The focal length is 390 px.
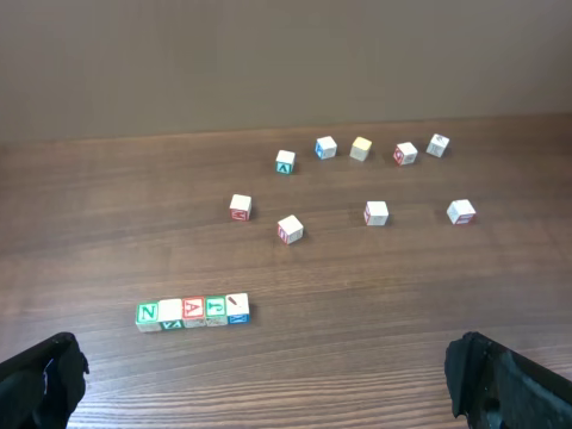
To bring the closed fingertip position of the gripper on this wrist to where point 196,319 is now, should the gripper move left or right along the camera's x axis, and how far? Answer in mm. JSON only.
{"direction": "left", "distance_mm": 117}

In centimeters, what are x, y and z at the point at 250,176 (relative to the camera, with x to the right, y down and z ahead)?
(-6.6, -6.9, 71.3)

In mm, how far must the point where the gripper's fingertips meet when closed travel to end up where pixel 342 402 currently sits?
444

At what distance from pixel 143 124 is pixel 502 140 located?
73.4 centimetres

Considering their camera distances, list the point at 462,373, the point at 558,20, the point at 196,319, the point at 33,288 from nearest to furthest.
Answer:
the point at 462,373
the point at 196,319
the point at 33,288
the point at 558,20

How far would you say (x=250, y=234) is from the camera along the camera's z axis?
63.3 centimetres

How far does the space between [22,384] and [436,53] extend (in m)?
0.805

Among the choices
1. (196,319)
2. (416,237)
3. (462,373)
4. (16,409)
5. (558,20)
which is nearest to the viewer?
(16,409)

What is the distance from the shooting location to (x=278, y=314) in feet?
1.809

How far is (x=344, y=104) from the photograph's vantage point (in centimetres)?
78.4

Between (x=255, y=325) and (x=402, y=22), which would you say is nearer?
(x=255, y=325)

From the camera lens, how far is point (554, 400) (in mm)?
66

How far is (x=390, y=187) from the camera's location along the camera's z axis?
715 millimetres

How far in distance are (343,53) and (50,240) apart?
59.2cm

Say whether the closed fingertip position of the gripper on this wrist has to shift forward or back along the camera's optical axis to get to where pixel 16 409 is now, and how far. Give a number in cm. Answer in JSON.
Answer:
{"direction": "back", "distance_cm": 2.4}

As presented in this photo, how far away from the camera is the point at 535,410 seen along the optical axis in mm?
71

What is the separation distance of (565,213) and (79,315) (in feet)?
2.686

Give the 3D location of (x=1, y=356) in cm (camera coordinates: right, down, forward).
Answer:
(-37.5, 18.8, 48.9)

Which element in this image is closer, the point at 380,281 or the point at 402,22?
the point at 380,281

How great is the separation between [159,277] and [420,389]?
0.393 metres

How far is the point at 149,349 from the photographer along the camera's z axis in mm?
507

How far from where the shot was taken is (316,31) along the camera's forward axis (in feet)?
2.157

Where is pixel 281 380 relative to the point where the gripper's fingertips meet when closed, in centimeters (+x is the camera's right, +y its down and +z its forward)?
(-0.1, 18.0, 40.0)

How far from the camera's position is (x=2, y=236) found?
603 mm

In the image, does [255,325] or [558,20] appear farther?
[558,20]

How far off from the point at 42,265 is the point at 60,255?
0.092 feet

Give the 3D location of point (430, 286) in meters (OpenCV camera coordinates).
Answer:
(0.218, 0.109, 0.593)
